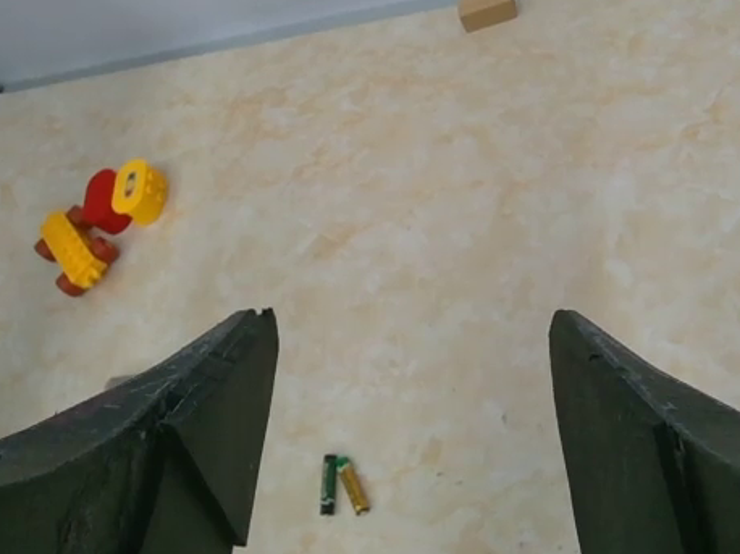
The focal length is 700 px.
The gold-orange battery at x=346, y=464 lies roughly 40.1 cm from the fingertips.
